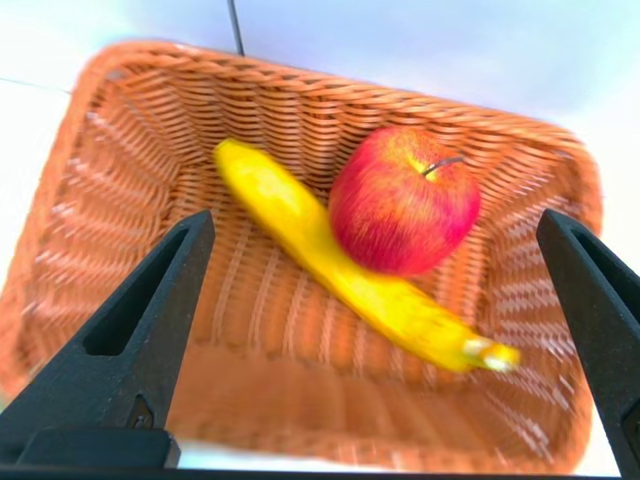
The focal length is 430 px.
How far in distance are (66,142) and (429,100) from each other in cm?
19.5

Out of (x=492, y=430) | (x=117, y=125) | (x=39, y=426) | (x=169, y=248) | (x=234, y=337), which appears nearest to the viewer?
(x=39, y=426)

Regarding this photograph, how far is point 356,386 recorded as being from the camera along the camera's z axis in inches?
10.42

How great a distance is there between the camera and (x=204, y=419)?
20.8cm

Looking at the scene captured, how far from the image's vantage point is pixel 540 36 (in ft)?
0.63

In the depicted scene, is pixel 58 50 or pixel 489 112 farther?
pixel 58 50

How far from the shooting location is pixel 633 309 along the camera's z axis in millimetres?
84

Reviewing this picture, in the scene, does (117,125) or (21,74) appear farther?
(21,74)

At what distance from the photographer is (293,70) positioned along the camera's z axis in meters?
0.24

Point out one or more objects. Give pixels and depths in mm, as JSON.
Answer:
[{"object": "orange basket", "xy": [139, 133], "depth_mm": 267}]

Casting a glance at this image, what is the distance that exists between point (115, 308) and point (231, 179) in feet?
0.59

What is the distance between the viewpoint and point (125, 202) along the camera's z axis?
269 millimetres

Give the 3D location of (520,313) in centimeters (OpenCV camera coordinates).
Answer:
(12.2, 4.4, 25.7)

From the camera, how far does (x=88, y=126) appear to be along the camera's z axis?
0.23m

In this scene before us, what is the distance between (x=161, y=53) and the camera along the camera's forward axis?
0.24 meters

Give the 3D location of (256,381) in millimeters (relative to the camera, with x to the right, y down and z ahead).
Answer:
(-37, 82, 251)

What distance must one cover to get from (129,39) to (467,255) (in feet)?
0.83

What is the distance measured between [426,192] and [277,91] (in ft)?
0.33
